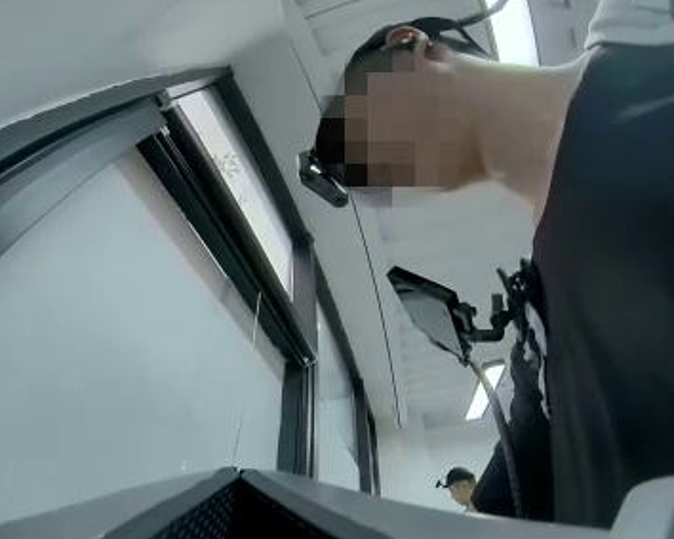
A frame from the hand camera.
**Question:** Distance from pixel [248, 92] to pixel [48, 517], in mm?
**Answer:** About 1528 millimetres.

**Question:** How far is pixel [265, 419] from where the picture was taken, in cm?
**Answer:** Approximately 71.5 centimetres.

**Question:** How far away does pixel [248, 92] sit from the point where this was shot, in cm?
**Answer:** Looks like 123.6 centimetres.

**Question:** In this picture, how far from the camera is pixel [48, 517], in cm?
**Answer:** I'd say 3.0 centimetres.

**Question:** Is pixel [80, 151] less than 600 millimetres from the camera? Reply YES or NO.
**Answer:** YES

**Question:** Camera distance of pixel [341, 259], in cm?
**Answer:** About 191.4 centimetres from the camera.

